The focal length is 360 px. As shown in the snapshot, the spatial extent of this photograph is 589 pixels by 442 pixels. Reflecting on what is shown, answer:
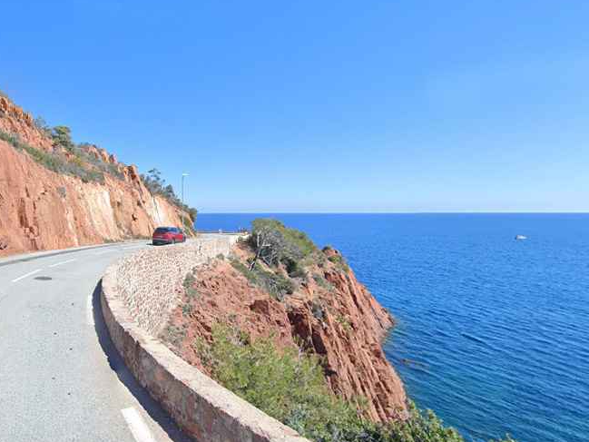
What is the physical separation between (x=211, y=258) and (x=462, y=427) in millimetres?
14325

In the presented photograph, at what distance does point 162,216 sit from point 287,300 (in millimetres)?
27573

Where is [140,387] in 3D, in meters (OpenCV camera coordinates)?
(-2.00, 2.16, 4.46)

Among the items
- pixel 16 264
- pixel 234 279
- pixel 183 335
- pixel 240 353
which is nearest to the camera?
pixel 240 353

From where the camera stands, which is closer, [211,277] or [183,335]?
[183,335]

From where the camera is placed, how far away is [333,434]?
5170mm

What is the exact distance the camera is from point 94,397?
419 cm

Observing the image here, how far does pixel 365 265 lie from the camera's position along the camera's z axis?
6049 centimetres

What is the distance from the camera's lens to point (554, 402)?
18.5 meters

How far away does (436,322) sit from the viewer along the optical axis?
1212 inches

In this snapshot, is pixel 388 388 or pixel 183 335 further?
pixel 388 388

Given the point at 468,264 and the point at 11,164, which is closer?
the point at 11,164

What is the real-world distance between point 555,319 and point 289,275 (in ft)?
78.3

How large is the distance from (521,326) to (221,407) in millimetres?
33222

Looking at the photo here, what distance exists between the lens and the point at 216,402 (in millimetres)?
3209

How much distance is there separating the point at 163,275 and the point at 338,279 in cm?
1709

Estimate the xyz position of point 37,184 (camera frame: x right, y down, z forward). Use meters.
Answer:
(-16.60, -2.31, 22.07)

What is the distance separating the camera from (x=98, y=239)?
2711 centimetres

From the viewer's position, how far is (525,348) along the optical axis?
2499 centimetres

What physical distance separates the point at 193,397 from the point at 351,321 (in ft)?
71.6

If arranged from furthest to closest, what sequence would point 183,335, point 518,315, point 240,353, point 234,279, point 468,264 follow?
point 468,264 → point 518,315 → point 234,279 → point 183,335 → point 240,353

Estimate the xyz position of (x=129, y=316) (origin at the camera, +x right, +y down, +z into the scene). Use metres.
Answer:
(-2.95, 1.70, 6.16)

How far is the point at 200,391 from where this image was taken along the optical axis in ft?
11.2
